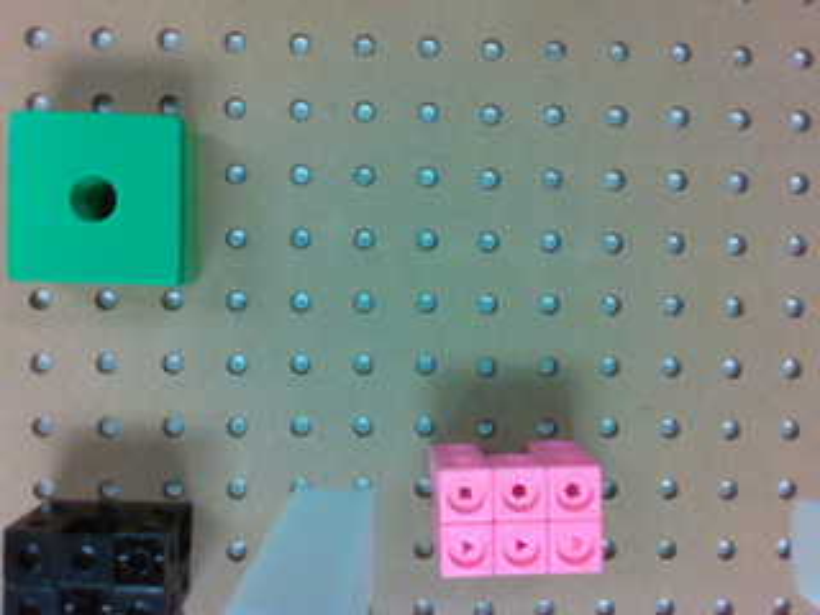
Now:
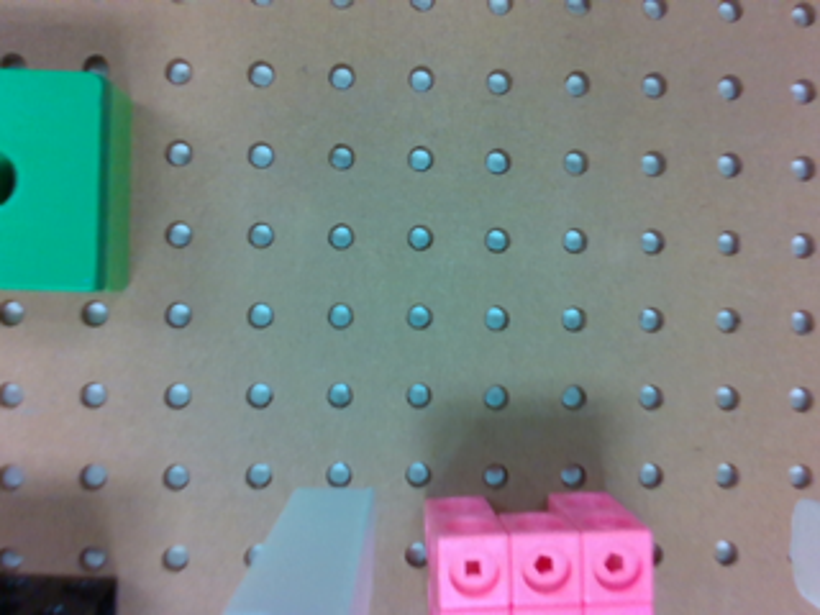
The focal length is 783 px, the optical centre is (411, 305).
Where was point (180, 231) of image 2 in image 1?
[237, 236]
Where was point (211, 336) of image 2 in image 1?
[262, 318]
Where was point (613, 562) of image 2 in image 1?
[572, 489]
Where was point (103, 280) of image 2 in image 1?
[183, 276]
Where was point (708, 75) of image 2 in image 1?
[661, 107]
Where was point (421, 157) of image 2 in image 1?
[428, 175]
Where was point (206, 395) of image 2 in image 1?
[259, 364]
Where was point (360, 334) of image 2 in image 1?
[379, 316]
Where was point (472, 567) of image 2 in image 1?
[465, 492]
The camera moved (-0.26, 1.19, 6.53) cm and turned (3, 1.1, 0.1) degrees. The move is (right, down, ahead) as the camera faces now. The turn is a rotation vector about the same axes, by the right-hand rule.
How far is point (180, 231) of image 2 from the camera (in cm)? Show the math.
Same point in image 1: (237, 236)
Lens distortion: small
Corrected for the turn = (237, 236) rotated by (-3, -1.1, -0.1) degrees = (222, 277)
Parallax in y = 277 − 231 = 46 px
Pixels from centre = 277 − 305 = -28 px
Depth = (focal length × move down − pixels from centre × move ahead) ÷ parallax = (783 × 1.19 − (-28) × 6.53) ÷ 46 = (931.77 − (-182.84)) ÷ 46 = 1114.61 ÷ 46 = 24.2 cm
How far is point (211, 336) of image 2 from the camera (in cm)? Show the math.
Same point in image 1: (262, 318)
Lens distortion: small
Corrected for the turn = (262, 318) rotated by (-3, -1.1, -0.1) degrees = (246, 359)
Parallax in x = 246 − 211 = 35 px
Pixels from centre = 246 − 411 = -165 px
Depth = (focal length × move right − pixels from centre × move ahead) ÷ parallax = (783 × (-0.26) − (-165) × 6.53) ÷ 35 = (-203.58 − (-1077.45)) ÷ 35 = 873.87 ÷ 35 = 25.0 cm
